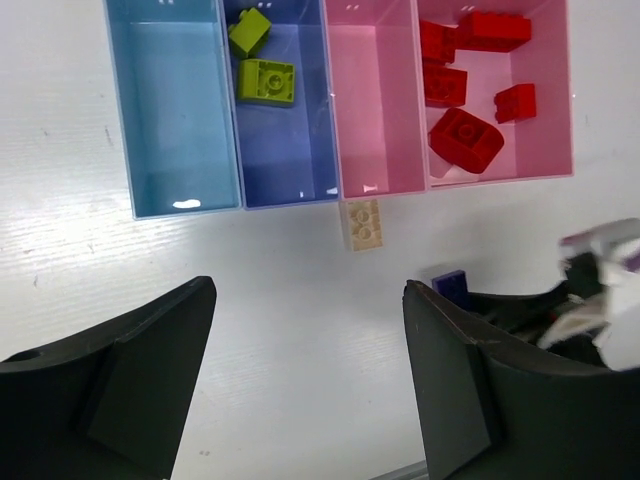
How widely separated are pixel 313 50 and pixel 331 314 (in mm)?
236

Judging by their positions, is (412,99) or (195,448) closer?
(412,99)

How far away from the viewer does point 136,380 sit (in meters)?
0.089

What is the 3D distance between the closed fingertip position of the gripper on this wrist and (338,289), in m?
0.237

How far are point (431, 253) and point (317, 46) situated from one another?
0.225 metres

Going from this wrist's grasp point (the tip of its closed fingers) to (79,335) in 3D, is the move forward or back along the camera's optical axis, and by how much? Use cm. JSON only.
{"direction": "back", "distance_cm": 6.0}

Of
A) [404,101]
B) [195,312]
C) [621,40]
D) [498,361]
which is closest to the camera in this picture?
[498,361]

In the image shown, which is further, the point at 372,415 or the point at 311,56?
the point at 372,415

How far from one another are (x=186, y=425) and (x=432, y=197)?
32.3cm

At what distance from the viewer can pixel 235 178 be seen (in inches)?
11.12

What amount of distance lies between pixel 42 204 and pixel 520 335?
14.74 inches

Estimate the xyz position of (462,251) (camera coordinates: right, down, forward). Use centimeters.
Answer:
(15.0, 0.8, 41.4)

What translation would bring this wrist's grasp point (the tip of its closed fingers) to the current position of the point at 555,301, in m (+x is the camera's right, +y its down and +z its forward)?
(0.164, 0.022, 0.112)

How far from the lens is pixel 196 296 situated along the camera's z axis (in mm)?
129

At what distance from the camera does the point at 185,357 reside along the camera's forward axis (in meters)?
0.119

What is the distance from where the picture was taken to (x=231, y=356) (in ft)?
1.193

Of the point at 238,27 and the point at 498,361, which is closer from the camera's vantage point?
the point at 498,361

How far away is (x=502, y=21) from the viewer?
1.198 feet

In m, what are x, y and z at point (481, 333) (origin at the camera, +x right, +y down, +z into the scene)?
(0.038, 0.021, 0.091)

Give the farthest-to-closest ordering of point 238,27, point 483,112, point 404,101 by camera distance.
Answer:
point 483,112
point 404,101
point 238,27

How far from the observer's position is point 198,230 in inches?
13.65

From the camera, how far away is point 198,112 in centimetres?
33.6

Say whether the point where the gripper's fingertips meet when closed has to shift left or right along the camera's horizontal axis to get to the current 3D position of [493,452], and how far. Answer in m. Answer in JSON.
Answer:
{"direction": "right", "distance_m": 0.038}

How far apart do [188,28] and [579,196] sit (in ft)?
1.456

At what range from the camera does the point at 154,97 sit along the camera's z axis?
32.5 cm

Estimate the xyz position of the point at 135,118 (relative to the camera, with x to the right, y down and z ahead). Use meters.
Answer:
(-0.142, -0.096, 0.300)

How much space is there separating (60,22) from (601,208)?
0.571 m
